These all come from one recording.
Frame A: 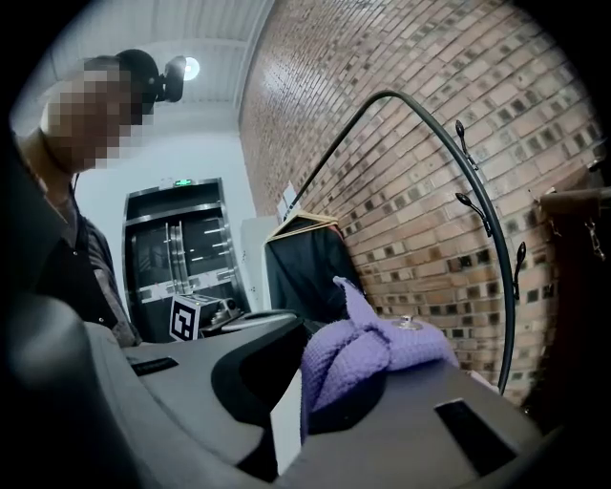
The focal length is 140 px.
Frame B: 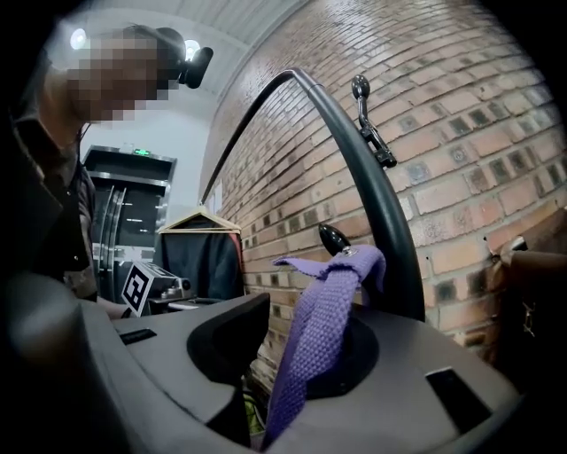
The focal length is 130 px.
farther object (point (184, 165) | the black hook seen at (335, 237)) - point (184, 165)
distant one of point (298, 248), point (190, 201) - point (190, 201)
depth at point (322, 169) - 38.2 cm
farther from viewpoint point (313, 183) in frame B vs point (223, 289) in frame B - point (223, 289) in frame B
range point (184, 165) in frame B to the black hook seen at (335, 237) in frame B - 310.7 cm
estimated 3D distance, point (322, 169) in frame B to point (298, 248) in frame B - 25.9 cm
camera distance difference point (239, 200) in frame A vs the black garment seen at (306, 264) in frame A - 166.6 cm
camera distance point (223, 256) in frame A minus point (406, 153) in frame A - 172.3 cm
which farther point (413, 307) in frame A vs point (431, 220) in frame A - point (413, 307) in frame A
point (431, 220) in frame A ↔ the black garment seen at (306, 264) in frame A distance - 62.0 cm
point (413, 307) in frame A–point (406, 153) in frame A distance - 67.6 cm
